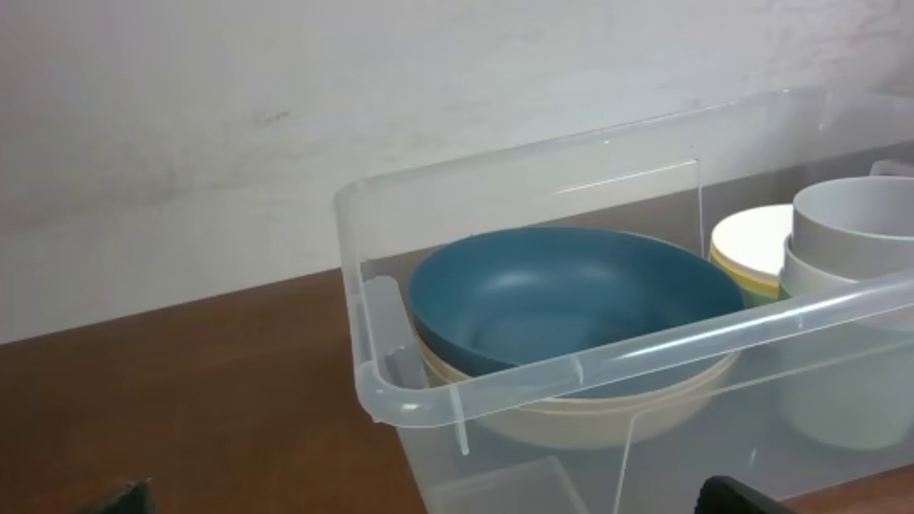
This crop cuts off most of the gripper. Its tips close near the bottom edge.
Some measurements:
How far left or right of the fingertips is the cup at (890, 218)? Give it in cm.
Looks like 22.8 cm right.
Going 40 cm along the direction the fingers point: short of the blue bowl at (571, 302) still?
no
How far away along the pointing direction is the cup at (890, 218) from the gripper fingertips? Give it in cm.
About 19.8 cm, forward only.
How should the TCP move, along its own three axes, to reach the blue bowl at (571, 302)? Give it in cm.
You'd move 10.4 cm right, 10.7 cm down and 31.1 cm forward.
